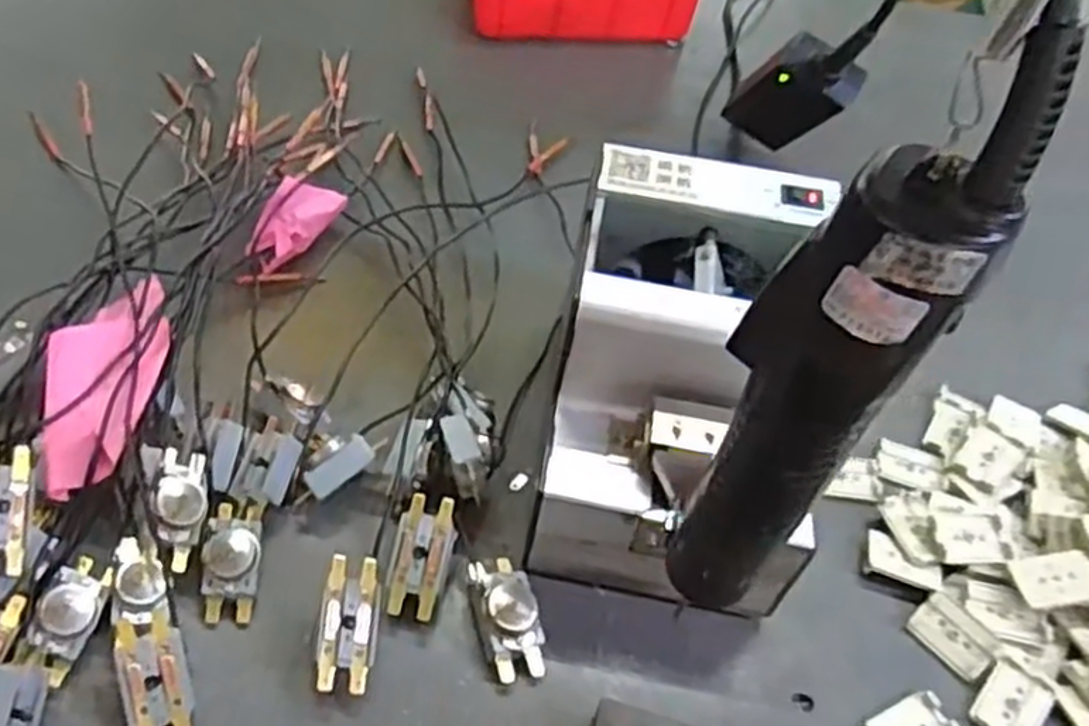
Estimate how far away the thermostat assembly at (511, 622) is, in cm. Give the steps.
Edge pixels: (483, 560), (510, 686)
Physical size ≈ 6.3 cm
Size in the image = √((510 - 483)² + (686 - 560)²) = 129 px
Focal length ≈ 920 px
Distance from the camera = focal length · physical size / size in the image = 920 · 6.3 / 129 = 44.9 cm
